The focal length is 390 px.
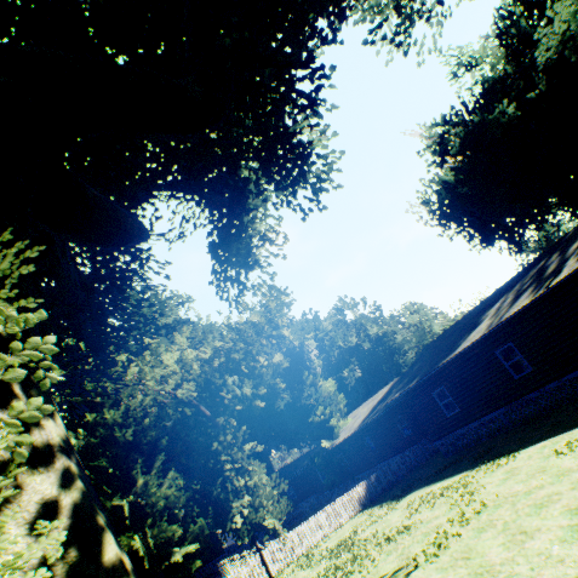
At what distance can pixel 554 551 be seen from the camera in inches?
230

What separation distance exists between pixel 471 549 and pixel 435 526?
3373 millimetres

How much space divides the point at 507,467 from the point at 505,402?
7.07 m

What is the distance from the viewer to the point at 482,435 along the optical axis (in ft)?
71.7

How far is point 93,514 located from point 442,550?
26.5 ft

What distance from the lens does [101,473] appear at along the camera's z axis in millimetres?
30036

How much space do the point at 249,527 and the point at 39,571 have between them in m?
14.4

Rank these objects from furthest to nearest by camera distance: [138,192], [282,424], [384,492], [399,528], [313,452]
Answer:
[313,452]
[282,424]
[384,492]
[138,192]
[399,528]

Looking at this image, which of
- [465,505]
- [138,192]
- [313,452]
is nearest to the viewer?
[465,505]

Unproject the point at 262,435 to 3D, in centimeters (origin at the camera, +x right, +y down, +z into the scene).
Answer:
(-269, 1566, 4060)

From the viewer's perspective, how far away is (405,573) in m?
8.90

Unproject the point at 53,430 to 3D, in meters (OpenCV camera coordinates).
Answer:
(-3.21, 1.97, 5.49)

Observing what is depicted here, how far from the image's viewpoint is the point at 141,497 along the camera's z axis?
2866 centimetres

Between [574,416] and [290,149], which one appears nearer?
[574,416]

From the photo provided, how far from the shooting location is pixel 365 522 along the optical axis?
1767cm

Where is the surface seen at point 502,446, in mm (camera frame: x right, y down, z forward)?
(9392, 6922, 15930)

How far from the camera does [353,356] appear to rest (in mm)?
48527

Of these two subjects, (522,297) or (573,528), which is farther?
(522,297)

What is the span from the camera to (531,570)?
5.75 meters

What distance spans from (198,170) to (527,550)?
18.5 metres

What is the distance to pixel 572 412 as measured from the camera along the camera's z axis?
46.5 ft

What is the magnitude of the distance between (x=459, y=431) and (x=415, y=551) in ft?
41.8
